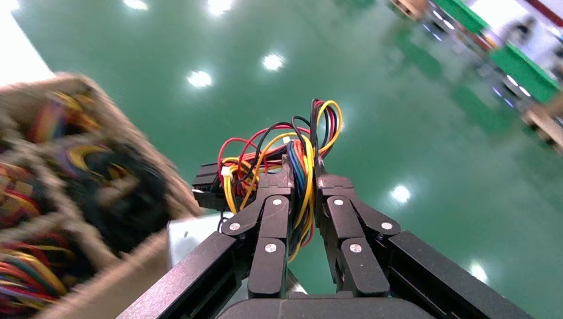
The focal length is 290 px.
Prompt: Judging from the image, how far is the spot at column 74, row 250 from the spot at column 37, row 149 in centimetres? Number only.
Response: 12.9

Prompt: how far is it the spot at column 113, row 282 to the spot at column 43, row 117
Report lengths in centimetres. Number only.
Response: 22.8

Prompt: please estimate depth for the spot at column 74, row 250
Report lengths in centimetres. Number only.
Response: 31.5

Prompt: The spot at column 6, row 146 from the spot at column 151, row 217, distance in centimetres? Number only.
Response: 18.3

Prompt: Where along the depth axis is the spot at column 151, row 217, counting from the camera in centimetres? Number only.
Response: 36.3

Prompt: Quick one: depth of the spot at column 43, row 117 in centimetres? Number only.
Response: 35.4

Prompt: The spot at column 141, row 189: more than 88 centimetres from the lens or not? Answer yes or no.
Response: no

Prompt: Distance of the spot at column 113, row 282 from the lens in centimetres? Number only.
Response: 28.3

